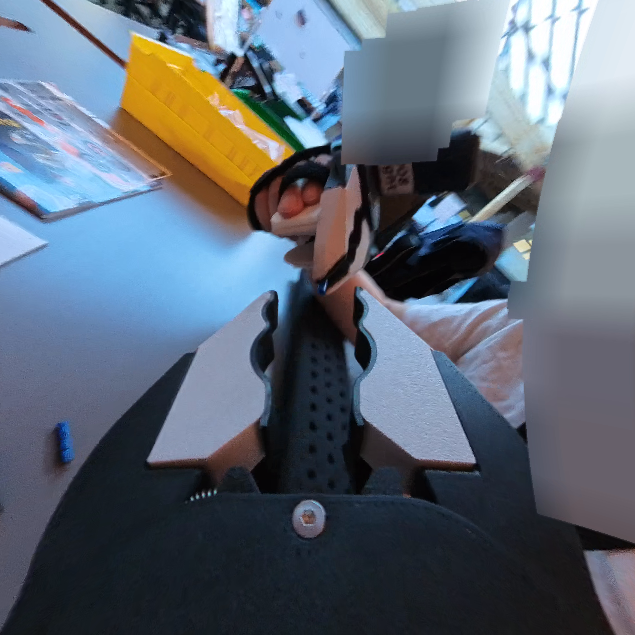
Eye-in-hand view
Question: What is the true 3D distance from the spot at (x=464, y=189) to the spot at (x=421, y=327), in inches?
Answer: 8 in

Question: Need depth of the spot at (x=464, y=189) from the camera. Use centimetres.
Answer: 23 cm

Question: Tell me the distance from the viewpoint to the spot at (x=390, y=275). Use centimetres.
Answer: 120 cm

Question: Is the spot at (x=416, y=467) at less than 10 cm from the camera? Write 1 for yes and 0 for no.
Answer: 1

